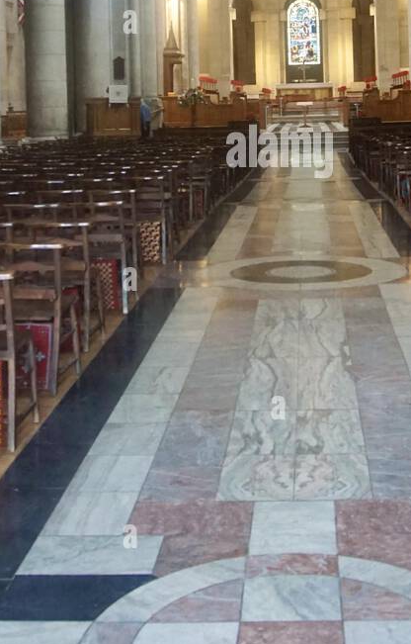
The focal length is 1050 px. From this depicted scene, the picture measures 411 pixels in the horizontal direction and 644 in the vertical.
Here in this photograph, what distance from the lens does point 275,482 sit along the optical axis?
16.1 feet

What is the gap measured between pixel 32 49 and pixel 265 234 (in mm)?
10707

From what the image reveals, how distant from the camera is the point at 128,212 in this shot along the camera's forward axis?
10.1 metres

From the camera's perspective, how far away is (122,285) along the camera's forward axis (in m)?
8.92

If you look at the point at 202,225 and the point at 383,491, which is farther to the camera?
the point at 202,225

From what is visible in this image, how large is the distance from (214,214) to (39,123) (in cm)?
779

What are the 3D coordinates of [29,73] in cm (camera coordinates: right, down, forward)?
(-376, -528, 2218)

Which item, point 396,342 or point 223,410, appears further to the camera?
point 396,342

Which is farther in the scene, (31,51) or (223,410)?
(31,51)

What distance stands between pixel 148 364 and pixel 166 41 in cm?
2861

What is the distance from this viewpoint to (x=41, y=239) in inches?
283

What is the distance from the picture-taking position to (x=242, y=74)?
168ft

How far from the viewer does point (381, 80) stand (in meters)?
41.8

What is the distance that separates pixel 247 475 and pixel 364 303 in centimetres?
403

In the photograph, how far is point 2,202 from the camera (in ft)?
28.8

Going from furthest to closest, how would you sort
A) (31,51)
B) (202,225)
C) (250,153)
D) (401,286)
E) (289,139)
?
(289,139) → (250,153) → (31,51) → (202,225) → (401,286)

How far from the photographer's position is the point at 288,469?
5.08m

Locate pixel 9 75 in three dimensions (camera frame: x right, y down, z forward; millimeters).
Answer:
(-5863, -7343, 31134)

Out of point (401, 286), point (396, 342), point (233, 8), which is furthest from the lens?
point (233, 8)

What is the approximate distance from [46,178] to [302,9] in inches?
1664

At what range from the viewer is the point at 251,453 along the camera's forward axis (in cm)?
532

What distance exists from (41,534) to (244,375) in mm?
2525

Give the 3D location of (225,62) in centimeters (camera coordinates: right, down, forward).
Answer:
(79, -1041, 4145)
